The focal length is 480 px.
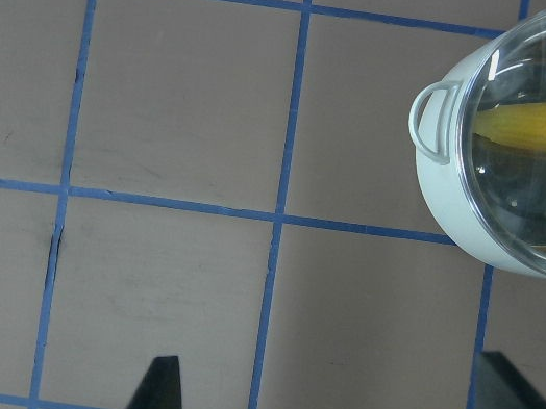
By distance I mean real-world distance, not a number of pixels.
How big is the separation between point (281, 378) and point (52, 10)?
0.48 meters

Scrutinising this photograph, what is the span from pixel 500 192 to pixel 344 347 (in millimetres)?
236

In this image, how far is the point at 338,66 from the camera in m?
0.54

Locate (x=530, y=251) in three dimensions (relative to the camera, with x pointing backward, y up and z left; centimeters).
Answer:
(-40.8, -4.0, -22.1)

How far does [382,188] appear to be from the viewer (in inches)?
21.08

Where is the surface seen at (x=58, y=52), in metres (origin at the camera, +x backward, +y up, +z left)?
(-0.542, 0.171, 0.240)

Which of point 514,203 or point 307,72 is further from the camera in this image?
point 307,72

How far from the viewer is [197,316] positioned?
0.54 meters

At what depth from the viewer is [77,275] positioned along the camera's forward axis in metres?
0.54

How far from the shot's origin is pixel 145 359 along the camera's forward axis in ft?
1.78

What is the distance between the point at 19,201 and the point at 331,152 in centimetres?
35.2

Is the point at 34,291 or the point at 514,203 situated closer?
the point at 514,203

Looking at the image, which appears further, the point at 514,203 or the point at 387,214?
the point at 387,214

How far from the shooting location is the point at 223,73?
53.8cm

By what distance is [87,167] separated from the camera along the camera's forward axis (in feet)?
1.78

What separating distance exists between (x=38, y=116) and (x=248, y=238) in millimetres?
272

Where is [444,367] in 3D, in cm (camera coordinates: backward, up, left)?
(-53.6, -18.2, -19.1)

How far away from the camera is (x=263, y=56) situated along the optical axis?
537mm

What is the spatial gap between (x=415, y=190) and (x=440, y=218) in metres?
0.06

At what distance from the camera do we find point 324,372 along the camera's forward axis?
0.54 metres

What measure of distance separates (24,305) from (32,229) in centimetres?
8.5
